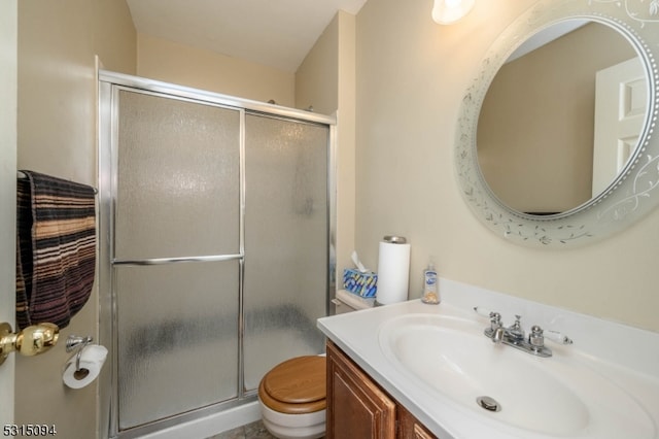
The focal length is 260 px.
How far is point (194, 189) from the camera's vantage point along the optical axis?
4.71 feet

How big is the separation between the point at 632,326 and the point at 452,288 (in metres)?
0.50

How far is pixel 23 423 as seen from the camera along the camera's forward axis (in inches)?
27.5

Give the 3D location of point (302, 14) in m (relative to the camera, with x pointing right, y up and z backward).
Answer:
(-0.19, 1.41, -1.77)

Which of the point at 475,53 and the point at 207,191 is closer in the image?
the point at 475,53

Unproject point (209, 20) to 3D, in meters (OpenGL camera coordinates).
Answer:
(-0.86, 1.44, -1.85)

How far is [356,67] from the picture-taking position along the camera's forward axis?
5.73 ft

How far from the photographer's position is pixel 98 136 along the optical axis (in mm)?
1226

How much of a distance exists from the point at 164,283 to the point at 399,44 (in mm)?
1801

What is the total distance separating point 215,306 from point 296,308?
1.66ft

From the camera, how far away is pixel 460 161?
1.05 metres

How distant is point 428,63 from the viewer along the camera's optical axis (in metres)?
1.19

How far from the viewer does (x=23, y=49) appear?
68 cm

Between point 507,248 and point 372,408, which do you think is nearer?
point 372,408

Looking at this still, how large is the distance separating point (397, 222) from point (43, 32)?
4.91 feet

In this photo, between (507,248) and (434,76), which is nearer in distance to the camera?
(507,248)

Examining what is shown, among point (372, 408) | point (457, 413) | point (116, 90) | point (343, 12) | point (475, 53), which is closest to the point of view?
point (457, 413)

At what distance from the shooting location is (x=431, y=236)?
46.6 inches

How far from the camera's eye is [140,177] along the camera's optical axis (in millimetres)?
1327

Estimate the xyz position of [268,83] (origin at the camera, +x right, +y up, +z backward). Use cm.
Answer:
(-59, 130, -247)

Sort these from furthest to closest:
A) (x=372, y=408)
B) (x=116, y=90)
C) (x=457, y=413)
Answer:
(x=116, y=90)
(x=372, y=408)
(x=457, y=413)

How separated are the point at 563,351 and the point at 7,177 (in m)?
1.34

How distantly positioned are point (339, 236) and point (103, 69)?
1543 mm
